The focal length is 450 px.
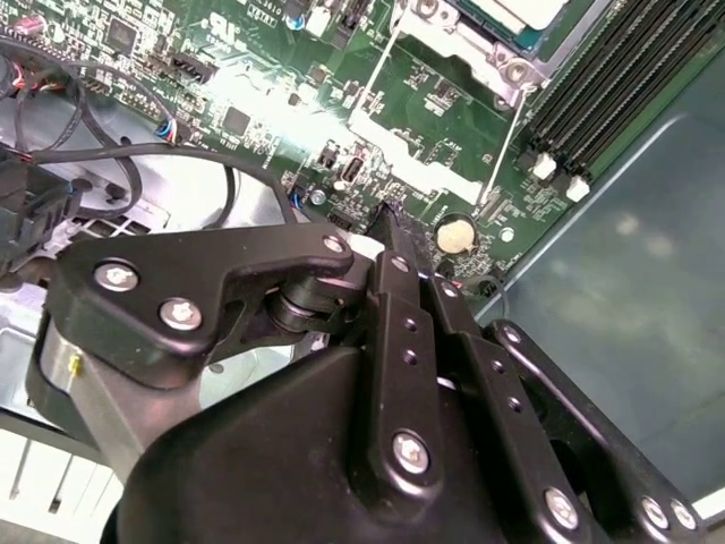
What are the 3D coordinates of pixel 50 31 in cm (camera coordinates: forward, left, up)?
(19.7, 13.8, 10.5)

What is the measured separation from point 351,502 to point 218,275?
47 mm

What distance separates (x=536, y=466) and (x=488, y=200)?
0.173 m

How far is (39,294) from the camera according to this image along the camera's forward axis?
18.9 centimetres

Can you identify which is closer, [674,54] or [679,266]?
[679,266]

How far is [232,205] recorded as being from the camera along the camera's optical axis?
0.831 feet

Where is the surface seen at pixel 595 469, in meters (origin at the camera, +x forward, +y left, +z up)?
(0.095, -0.050, -0.043)

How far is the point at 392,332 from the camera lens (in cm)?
9.1

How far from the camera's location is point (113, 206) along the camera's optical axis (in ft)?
0.831

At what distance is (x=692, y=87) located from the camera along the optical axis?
0.192m

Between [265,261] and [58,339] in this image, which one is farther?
[265,261]

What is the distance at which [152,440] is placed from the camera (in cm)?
6.4

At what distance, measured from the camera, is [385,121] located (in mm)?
211

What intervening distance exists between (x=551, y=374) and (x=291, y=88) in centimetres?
16.3

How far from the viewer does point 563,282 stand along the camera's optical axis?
0.210m

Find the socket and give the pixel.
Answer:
[448,45]

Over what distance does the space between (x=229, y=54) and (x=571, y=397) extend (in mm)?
190

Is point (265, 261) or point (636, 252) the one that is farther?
point (636, 252)
